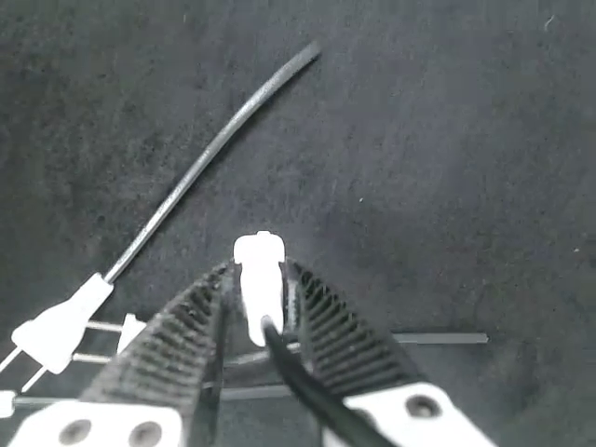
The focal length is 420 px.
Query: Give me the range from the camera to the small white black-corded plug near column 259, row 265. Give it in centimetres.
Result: Estimated at 12.7cm.
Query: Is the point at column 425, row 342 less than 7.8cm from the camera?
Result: No
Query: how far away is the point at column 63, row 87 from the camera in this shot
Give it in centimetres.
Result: Roughly 16.5cm from the viewpoint.
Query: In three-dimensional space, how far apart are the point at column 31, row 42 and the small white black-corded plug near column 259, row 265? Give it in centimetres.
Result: They're about 12.6cm apart.
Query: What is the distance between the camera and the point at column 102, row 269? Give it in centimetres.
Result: 17.8cm from the camera.
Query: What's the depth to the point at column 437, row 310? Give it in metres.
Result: Somewhere near 0.194m.
